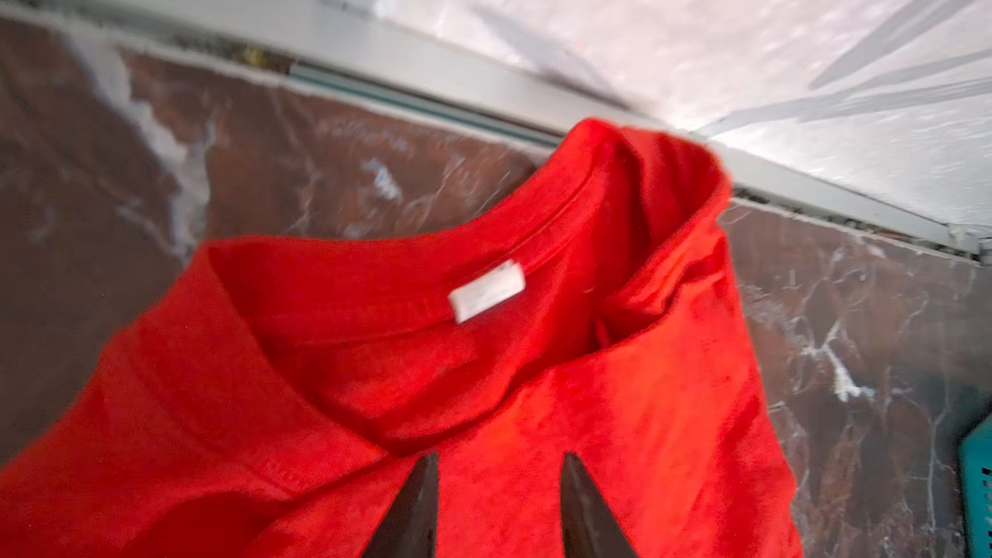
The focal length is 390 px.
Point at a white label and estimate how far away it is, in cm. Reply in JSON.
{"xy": [484, 293], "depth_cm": 13.2}
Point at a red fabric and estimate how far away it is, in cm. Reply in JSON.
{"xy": [212, 479], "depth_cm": 9.2}
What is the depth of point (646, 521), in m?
0.153
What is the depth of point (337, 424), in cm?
10.6
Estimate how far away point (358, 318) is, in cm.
11.4
